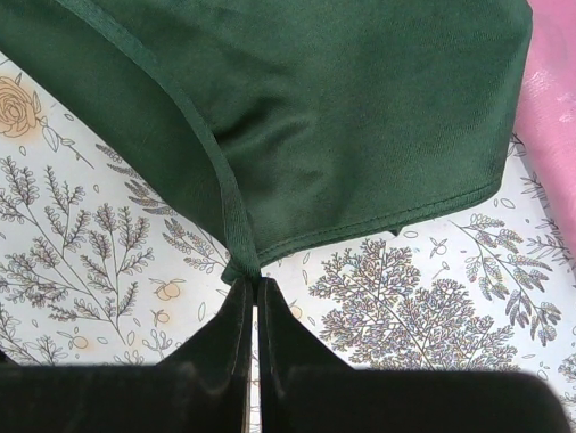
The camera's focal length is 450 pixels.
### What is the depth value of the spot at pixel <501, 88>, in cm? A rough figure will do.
18

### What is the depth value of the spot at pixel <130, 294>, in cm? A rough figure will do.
24

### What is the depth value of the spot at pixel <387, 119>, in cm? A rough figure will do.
19

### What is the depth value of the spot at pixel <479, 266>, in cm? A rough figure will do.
25

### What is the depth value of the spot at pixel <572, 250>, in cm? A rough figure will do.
24

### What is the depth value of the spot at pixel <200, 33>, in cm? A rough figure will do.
18

